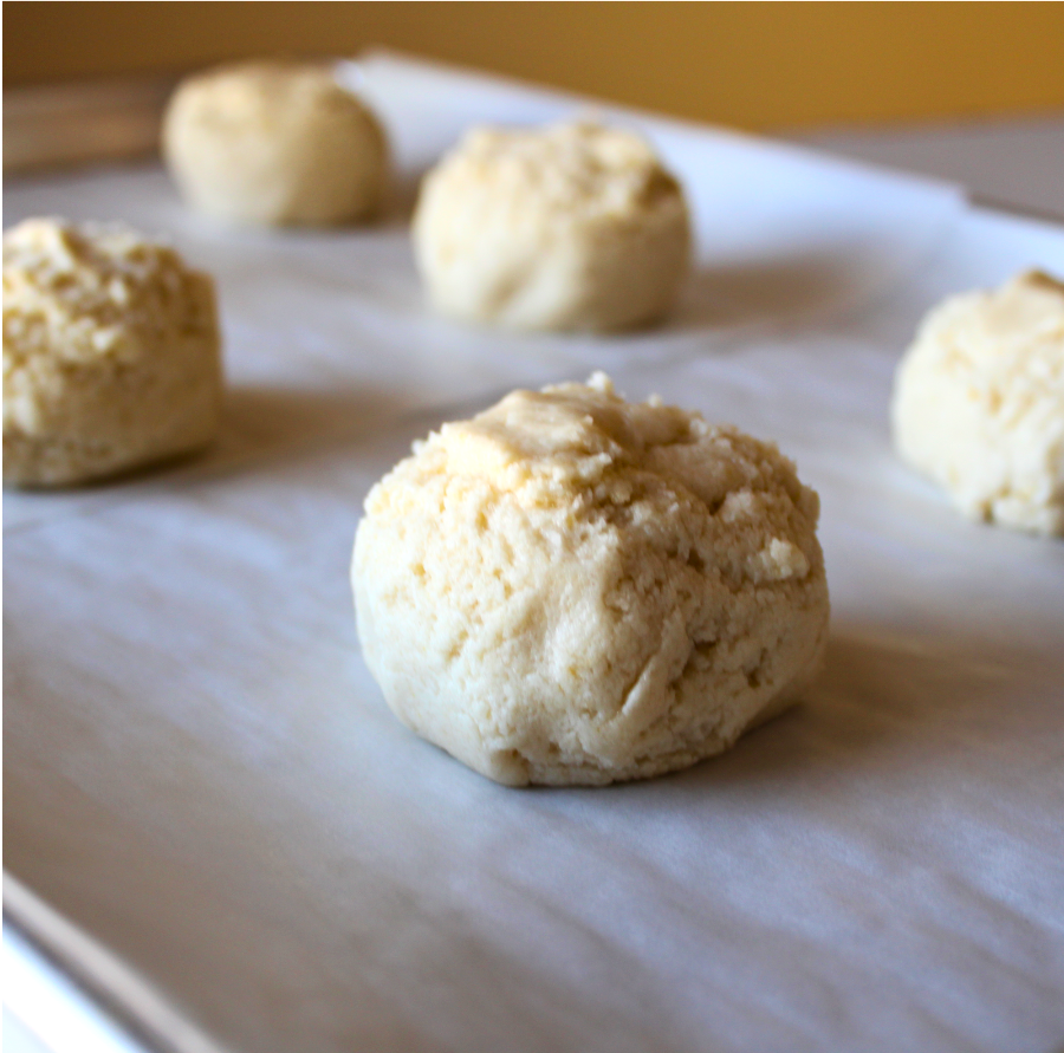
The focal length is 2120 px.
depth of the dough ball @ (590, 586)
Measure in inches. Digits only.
8.6
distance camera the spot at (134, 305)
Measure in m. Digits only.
0.289
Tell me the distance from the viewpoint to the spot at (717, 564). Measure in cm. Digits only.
22.8
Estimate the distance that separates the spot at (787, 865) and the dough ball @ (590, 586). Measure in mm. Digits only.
35
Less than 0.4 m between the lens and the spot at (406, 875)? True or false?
true
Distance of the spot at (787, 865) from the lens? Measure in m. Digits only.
0.214
